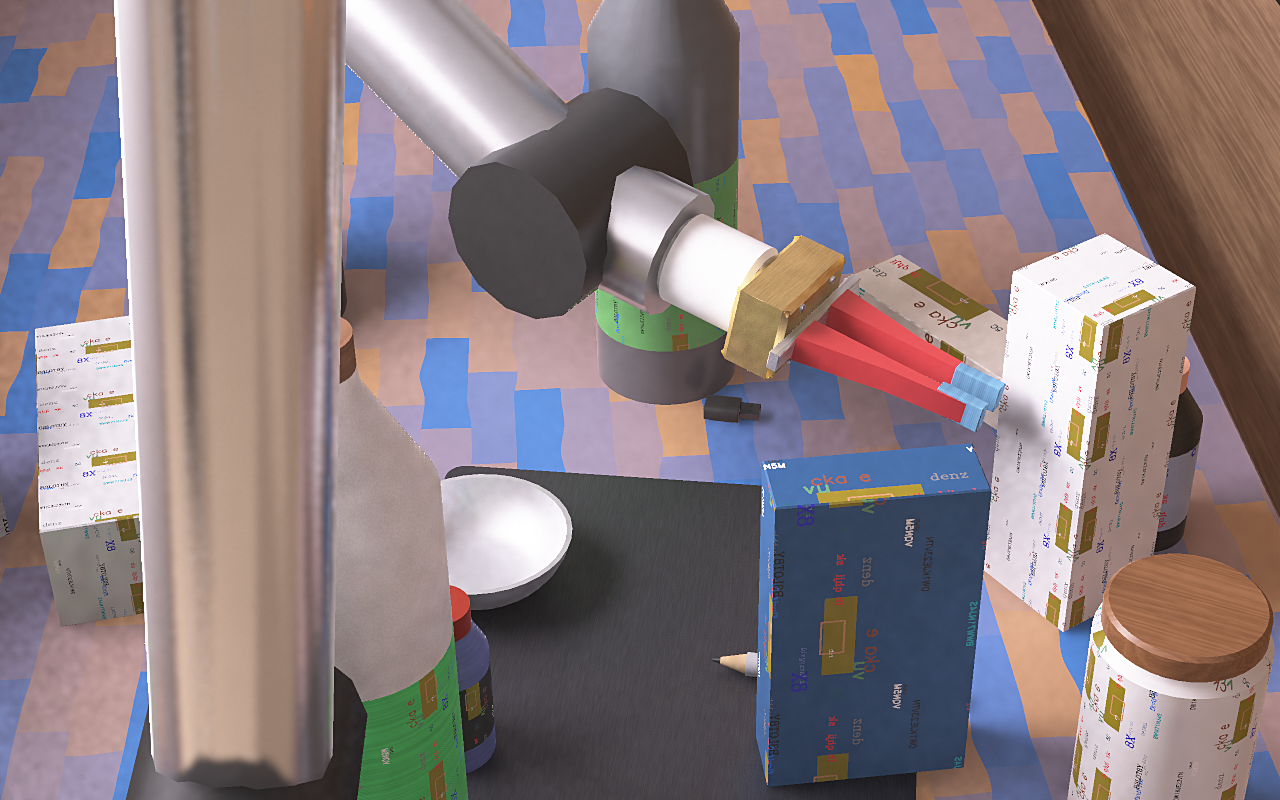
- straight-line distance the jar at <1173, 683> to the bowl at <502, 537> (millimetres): 419
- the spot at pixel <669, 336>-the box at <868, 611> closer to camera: box at <868, 611>
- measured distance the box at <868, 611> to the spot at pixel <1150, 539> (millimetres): 232
